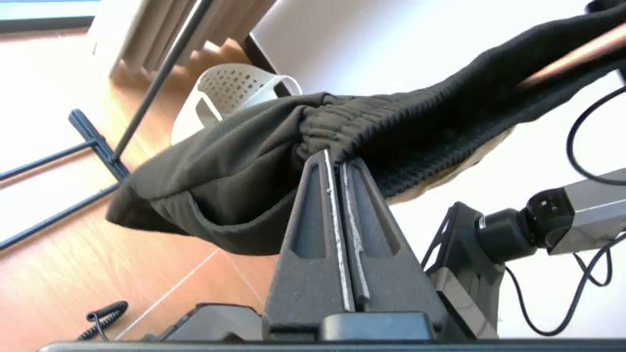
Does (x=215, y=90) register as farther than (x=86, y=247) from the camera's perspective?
Yes

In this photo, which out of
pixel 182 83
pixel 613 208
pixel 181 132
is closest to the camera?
pixel 613 208

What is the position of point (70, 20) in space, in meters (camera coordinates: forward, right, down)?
(1.130, -0.863, -0.564)

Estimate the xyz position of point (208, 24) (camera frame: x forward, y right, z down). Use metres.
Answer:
(1.178, -0.380, -0.567)

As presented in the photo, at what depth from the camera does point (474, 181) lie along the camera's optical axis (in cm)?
125.0

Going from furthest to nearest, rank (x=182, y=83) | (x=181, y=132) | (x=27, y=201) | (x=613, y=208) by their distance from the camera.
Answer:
(x=182, y=83) → (x=181, y=132) → (x=27, y=201) → (x=613, y=208)

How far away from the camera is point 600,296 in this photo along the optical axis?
112.7 cm

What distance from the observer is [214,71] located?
3.639 feet

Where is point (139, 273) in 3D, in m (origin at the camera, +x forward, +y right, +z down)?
(0.947, -0.515, 0.292)

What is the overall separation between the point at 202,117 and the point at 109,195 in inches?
14.96

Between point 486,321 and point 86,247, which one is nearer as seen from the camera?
point 486,321

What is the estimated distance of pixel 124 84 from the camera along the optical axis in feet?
3.881

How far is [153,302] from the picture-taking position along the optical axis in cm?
93.8

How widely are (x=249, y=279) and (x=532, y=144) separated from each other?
1131mm

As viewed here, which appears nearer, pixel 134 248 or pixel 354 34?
pixel 134 248

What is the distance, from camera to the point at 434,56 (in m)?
1.263

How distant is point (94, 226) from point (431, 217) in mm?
1257

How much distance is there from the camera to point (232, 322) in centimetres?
85.3

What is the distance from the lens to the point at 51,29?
1.094 m

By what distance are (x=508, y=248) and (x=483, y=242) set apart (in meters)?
0.037

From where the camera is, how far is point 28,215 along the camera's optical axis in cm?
83.3

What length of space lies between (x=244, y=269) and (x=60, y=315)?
21.48 inches

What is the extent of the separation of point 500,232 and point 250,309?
26.75 inches
